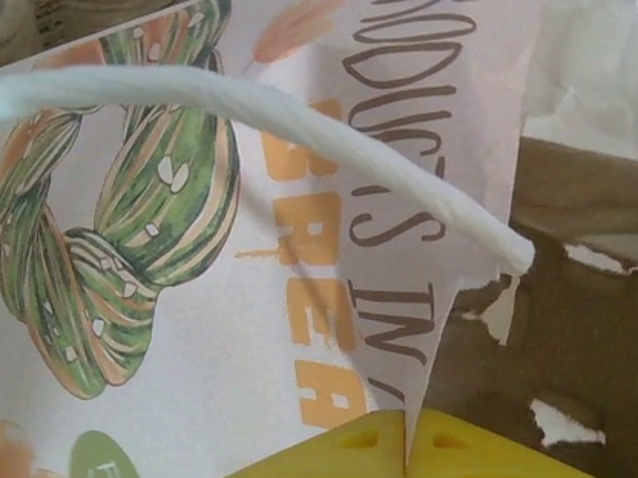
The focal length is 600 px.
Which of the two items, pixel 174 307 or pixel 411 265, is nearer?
pixel 411 265

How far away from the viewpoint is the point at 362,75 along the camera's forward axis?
0.102m

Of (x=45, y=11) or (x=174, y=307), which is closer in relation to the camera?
(x=174, y=307)

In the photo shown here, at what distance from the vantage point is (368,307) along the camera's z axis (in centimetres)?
9.8

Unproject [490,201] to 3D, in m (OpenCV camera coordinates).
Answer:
(0.024, -0.005, 0.082)

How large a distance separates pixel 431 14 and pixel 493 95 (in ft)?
0.068

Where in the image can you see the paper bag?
[263,264]

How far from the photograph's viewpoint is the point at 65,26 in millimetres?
315

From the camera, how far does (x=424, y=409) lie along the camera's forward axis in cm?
8.9

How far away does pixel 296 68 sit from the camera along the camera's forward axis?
0.359 ft

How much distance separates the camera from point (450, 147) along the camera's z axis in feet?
0.292

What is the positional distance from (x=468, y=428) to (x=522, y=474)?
0.042 ft

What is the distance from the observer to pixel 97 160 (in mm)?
135

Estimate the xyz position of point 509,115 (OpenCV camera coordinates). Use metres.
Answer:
(0.028, -0.018, 0.085)

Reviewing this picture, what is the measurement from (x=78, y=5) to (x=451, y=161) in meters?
0.276

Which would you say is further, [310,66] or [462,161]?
[310,66]

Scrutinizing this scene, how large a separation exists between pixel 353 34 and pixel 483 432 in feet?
0.227

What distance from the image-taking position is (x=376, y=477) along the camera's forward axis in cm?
7.0
